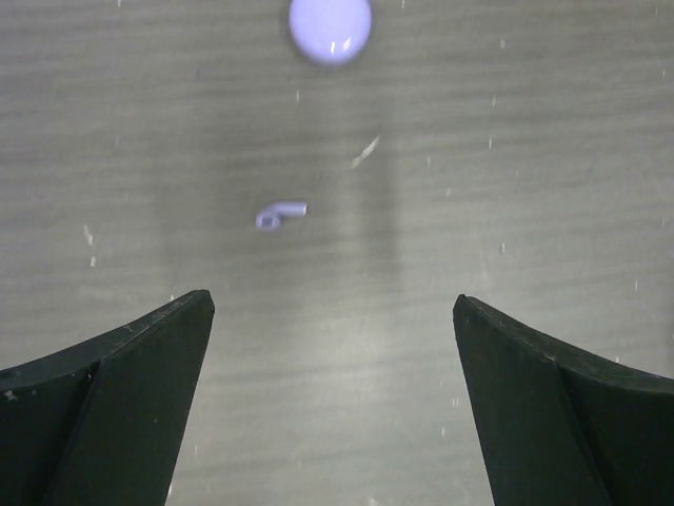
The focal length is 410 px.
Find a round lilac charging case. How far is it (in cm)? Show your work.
Pixel: (330, 23)
Edges: (290, 32), (370, 32)
Apparent size = 370 - 290 = 80 px
Real size ≈ 4.7 cm
Depth = focal length × real size / apparent size = 410 × 4.7 / 80 = 24.1 cm
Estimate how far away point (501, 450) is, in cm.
10.7
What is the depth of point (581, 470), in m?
0.073
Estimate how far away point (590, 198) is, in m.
0.279
